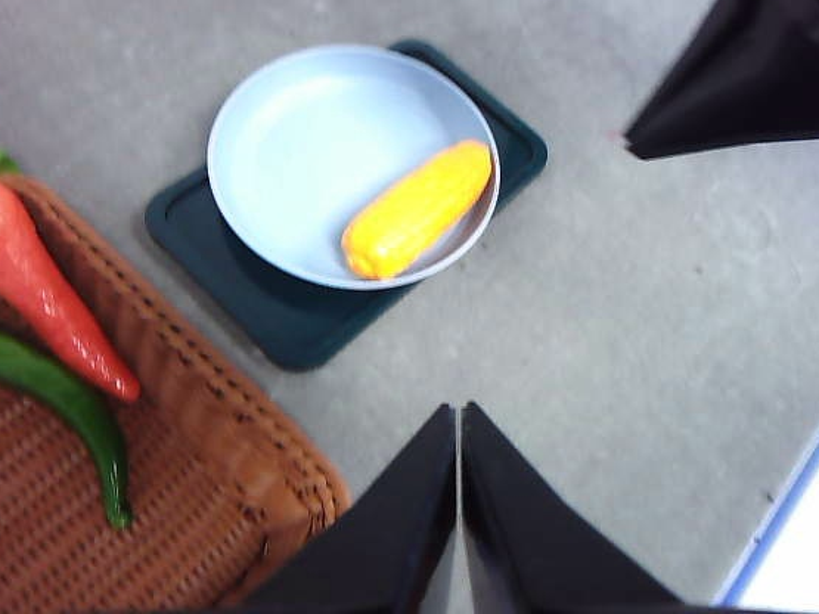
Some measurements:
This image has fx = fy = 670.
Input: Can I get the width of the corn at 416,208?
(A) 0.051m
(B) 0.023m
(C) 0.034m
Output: A
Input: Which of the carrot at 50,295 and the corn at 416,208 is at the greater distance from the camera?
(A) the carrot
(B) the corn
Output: B
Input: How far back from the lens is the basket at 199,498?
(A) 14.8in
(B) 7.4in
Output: A
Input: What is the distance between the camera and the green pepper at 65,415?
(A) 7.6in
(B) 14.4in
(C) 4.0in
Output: B
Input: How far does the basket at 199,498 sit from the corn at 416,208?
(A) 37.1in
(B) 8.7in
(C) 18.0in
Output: B
